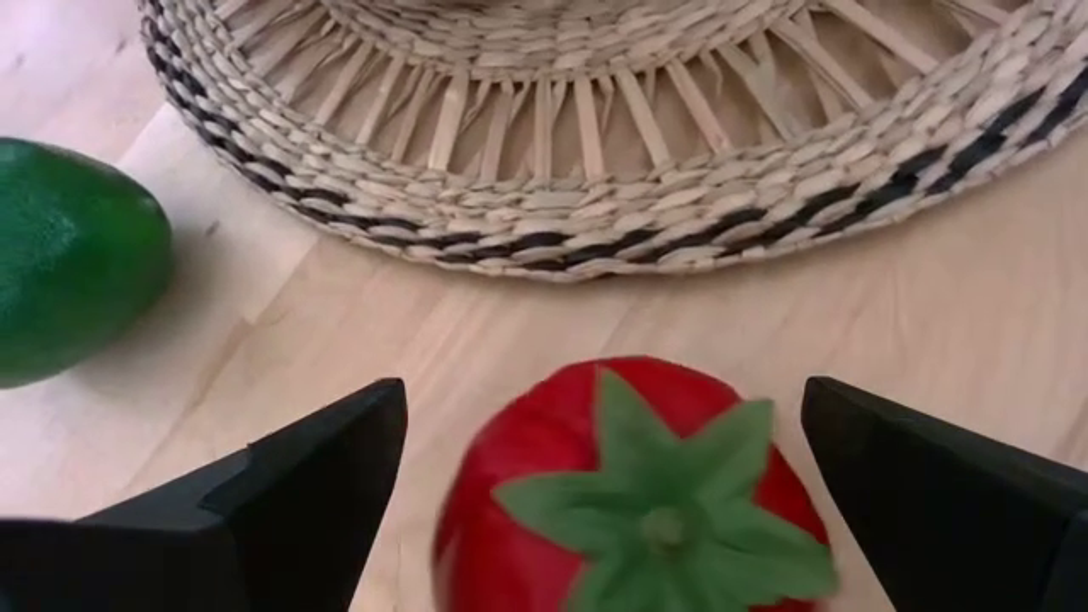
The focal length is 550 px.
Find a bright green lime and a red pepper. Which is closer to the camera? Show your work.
Bright green lime: pixel (85, 226), depth ≈ 14.7 cm
Red pepper: pixel (629, 504), depth ≈ 9.3 cm
Comparison: 9.3 < 14.7
Answer: red pepper
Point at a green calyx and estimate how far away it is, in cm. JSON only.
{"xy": [685, 549], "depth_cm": 9.0}
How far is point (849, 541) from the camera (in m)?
0.12
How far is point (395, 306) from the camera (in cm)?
15.6
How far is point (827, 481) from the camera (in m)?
0.10
